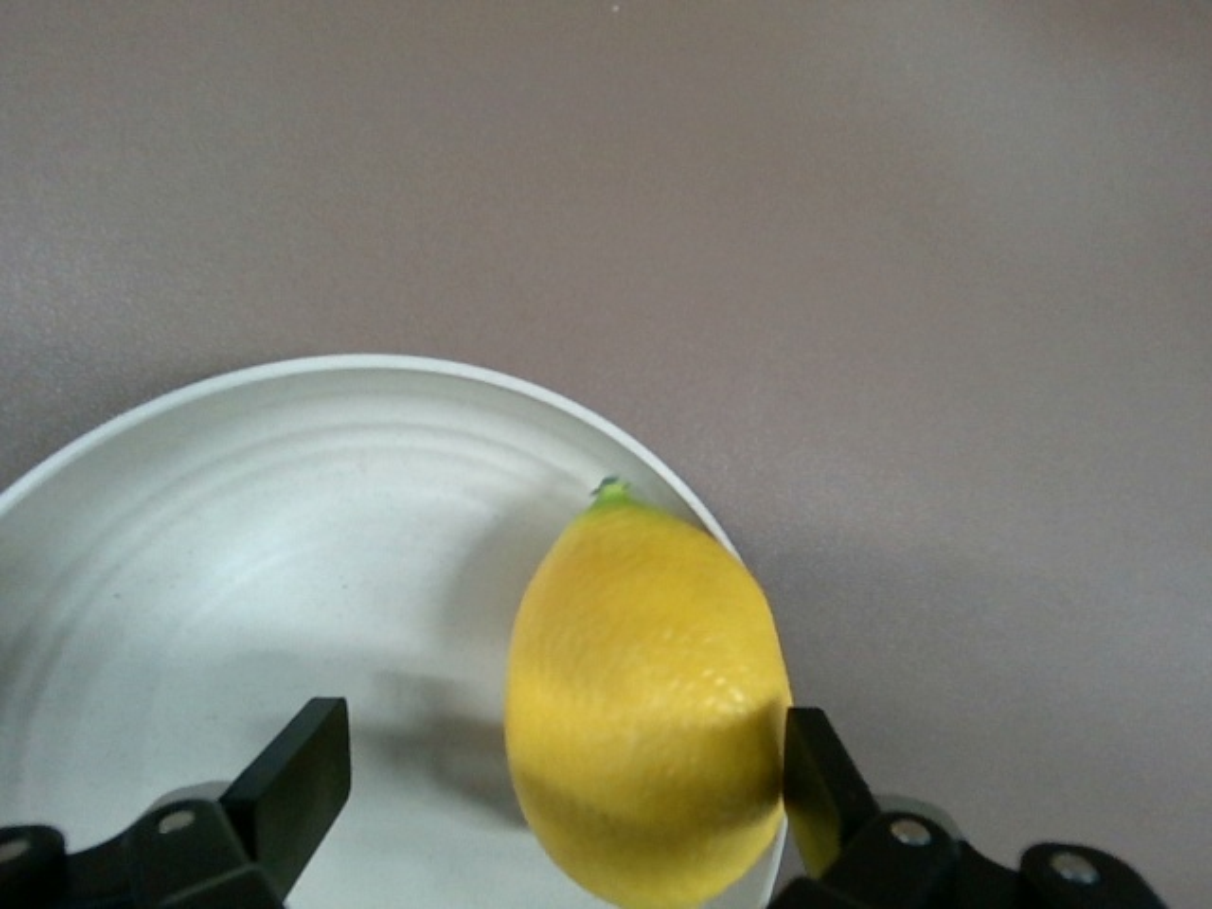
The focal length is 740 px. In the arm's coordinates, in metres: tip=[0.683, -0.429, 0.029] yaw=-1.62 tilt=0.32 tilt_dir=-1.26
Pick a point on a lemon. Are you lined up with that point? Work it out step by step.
Lemon: pixel (644, 703)
Going straight down, the gripper lands at: (565, 740)
Error right in the picture ≈ 0.007 m
Error up in the picture ≈ 0.018 m
Picture right, in the arm's axes = (cos(yaw), sin(yaw)) = (cos(-1.62), sin(-1.62)) = (-0.049, -0.999)
Picture up, in the arm's axes = (-sin(yaw), cos(yaw)) = (0.999, -0.049)
Move = error right × picture right + error up × picture up = 0.007 × (-0.049, -0.999) + 0.018 × (0.999, -0.049) = (0.018, -0.008) m
Goal = tip + move = (0.683, -0.429) + (0.018, -0.008) = (0.701, -0.437) m
Distance to move = √(0.018² + (-0.008)²) = 0.01970 m
Lined up (within 0.02 m)? 0.01970 < 0.02, so yes
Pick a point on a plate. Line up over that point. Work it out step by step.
Plate: pixel (226, 567)
Going straight down, the gripper lands at: (565, 740)
Error right in the picture ≈ -0.072 m
Error up in the picture ≈ 0.041 m
Picture right, in the arm's axes = (cos(yaw), sin(yaw)) = (cos(-1.62), sin(-1.62)) = (-0.049, -0.999)
Picture up, in the arm's axes = (-sin(yaw), cos(yaw)) = (0.999, -0.049)
Move = error right × picture right + error up × picture up = -0.072 × (-0.049, -0.999) + 0.041 × (0.999, -0.049) = (0.044, 0.070) m
Goal = tip + move = (0.683, -0.429) + (0.044, 0.070) = (0.727, -0.359) m
Distance to move = √(0.044² + 0.070²) = 0.083 m
Already lined up (within 0.02 m)? 0.083 ≥ 0.02, so no
